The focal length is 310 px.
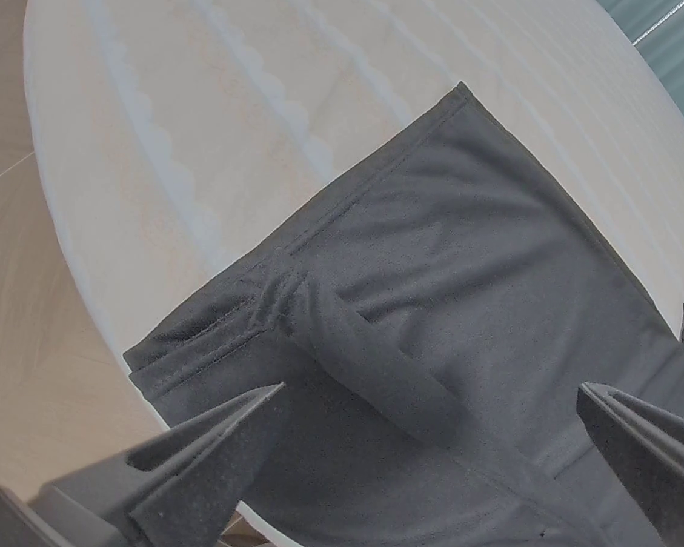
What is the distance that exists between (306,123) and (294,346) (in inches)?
5.17

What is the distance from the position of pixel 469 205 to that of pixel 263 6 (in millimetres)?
229

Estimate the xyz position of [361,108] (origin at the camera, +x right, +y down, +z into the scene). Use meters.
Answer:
(0.009, -0.113, 0.201)

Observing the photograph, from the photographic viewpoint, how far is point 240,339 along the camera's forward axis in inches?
5.81

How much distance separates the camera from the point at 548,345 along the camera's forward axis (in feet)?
0.617

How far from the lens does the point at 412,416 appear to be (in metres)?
0.155

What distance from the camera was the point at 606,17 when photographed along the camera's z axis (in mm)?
584

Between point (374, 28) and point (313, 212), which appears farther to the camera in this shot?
point (374, 28)

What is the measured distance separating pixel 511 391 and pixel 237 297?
0.545ft

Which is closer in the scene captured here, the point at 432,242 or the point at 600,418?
the point at 600,418

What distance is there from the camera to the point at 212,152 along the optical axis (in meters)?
0.170

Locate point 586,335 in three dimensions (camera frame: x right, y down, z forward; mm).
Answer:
(190, 56, 199)

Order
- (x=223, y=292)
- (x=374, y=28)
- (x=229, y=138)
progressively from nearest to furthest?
(x=223, y=292), (x=229, y=138), (x=374, y=28)

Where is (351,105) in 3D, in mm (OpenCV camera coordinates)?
(2, -114, 200)

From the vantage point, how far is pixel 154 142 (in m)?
0.163

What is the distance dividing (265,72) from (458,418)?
245mm

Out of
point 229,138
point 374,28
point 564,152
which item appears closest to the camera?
point 229,138

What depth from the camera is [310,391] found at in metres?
0.147

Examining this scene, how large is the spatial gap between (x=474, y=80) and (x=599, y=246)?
0.204m

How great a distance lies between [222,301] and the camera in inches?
5.94

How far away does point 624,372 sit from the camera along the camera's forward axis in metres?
0.198

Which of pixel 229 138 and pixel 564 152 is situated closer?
pixel 229 138

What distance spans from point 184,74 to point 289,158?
3.64 inches
